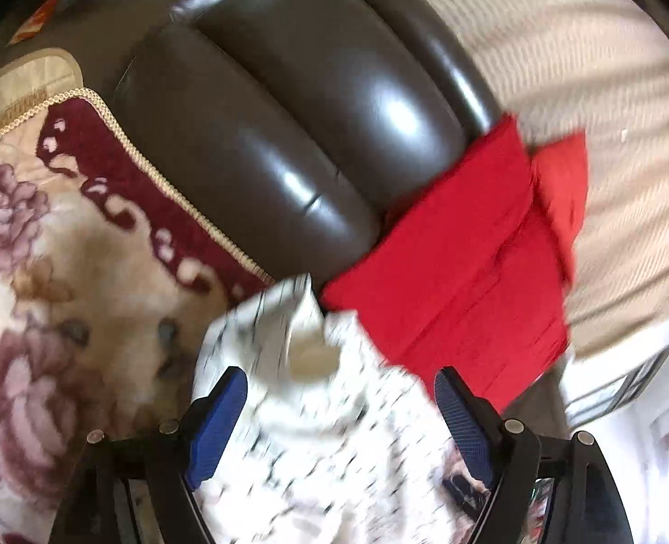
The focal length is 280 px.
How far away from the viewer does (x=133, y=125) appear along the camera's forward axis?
248 mm

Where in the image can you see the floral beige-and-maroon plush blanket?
[44, 299]

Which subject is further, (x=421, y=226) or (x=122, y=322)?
(x=421, y=226)

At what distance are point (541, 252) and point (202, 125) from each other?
71.8 centimetres

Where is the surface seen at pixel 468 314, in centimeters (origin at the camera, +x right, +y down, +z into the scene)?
(26.9, 8.3, 51.0)

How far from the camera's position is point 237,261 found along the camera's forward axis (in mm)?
318

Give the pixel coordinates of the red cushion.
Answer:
(467, 273)

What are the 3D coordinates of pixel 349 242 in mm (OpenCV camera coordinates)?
(21, -41, 385)

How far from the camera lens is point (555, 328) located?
67.5 centimetres

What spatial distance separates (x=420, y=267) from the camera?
0.449 metres

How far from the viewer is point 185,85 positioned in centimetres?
25.7

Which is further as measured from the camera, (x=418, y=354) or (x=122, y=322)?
(x=418, y=354)

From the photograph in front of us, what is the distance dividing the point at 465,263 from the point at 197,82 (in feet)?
1.692

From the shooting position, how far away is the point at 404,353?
49.0 centimetres

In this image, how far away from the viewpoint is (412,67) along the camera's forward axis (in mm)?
349

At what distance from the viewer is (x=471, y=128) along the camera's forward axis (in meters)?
0.436

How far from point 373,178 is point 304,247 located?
15.1cm

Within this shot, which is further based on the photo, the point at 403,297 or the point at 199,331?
the point at 403,297

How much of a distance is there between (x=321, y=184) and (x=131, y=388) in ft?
1.016
